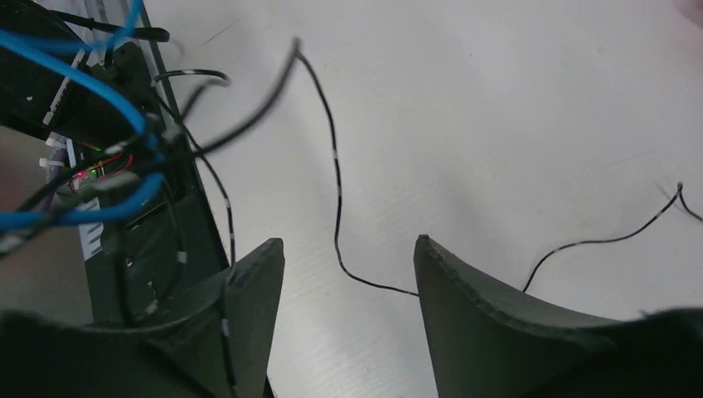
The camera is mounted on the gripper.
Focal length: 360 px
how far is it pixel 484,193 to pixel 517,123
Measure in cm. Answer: Approx. 5.4 cm.
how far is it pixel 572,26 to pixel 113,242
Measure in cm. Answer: Approx. 40.2 cm.
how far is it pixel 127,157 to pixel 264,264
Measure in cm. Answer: Approx. 28.6 cm.
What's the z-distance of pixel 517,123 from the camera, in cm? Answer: Approx. 24.2 cm.
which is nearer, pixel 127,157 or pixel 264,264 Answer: Pixel 264,264.
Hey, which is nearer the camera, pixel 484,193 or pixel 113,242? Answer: Pixel 484,193.
